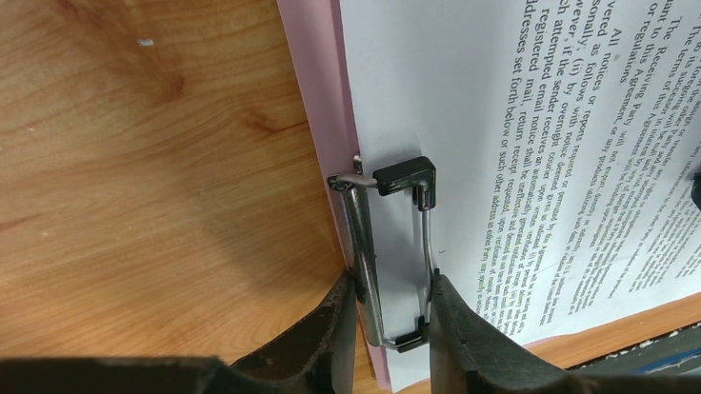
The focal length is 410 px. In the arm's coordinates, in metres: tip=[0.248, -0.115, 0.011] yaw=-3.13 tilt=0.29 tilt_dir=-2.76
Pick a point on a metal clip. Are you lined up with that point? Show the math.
Metal clip: at (388, 239)
Spot straight below the gripper: (394, 280)
Error right in the image ≈ -0.003 m
Error up in the image ≈ 0.024 m
Image right, in the arm's axes = (cos(yaw), sin(yaw)) = (cos(-3.13), sin(-3.13)) = (-1.000, -0.012)
Image up, in the arm's axes = (-sin(yaw), cos(yaw)) = (0.012, -1.000)
Move = error right × image right + error up × image up = -0.003 × (-1.000, -0.012) + 0.024 × (0.012, -1.000) = (0.003, -0.024) m
Goal = tip + move = (0.248, -0.115) + (0.003, -0.024) = (0.251, -0.139) m
Length of the move = √(0.003² + (-0.024)²) = 0.024 m
Lined up (within 0.02 m)? 0.024 ≥ 0.02, so no
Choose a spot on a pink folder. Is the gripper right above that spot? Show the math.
Pink folder: at (316, 87)
Spot straight below the gripper: (394, 280)
Error right in the image ≈ -0.019 m
Error up in the image ≈ 0.075 m
Image right, in the arm's axes = (cos(yaw), sin(yaw)) = (cos(-3.13), sin(-3.13)) = (-1.000, -0.012)
Image up, in the arm's axes = (-sin(yaw), cos(yaw)) = (0.012, -1.000)
Move = error right × image right + error up × image up = -0.019 × (-1.000, -0.012) + 0.075 × (0.012, -1.000) = (0.020, -0.075) m
Goal = tip + move = (0.248, -0.115) + (0.020, -0.075) = (0.268, -0.190) m
Length of the move = √(0.020² + (-0.075)²) = 0.078 m
Lined up (within 0.02 m)? 0.078 ≥ 0.02, so no
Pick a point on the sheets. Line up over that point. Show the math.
Sheets: at (559, 106)
Spot straight below the gripper: (394, 280)
Error right in the image ≈ 0.048 m
Error up in the image ≈ 0.062 m
Image right, in the arm's axes = (cos(yaw), sin(yaw)) = (cos(-3.13), sin(-3.13)) = (-1.000, -0.012)
Image up, in the arm's axes = (-sin(yaw), cos(yaw)) = (0.012, -1.000)
Move = error right × image right + error up × image up = 0.048 × (-1.000, -0.012) + 0.062 × (0.012, -1.000) = (-0.047, -0.063) m
Goal = tip + move = (0.248, -0.115) + (-0.047, -0.063) = (0.201, -0.178) m
Length of the move = √((-0.047)² + (-0.063)²) = 0.079 m
Already lined up (within 0.02 m)? 0.079 ≥ 0.02, so no
